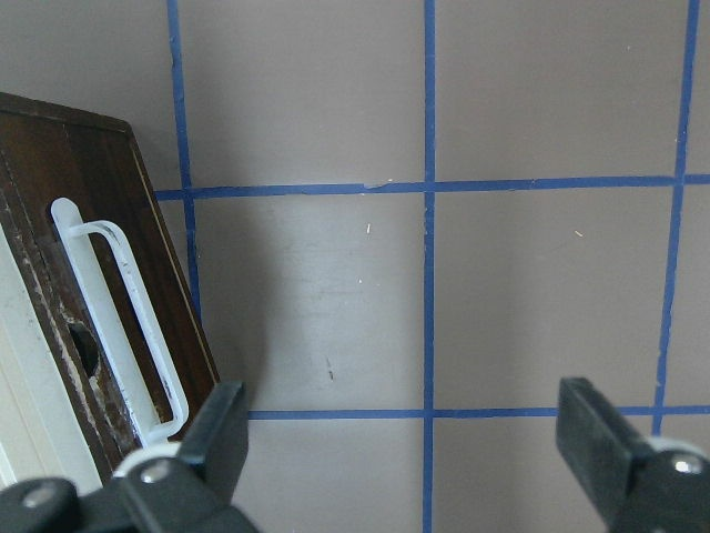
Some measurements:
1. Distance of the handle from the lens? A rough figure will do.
0.35 metres.
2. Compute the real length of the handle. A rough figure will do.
0.16 metres.
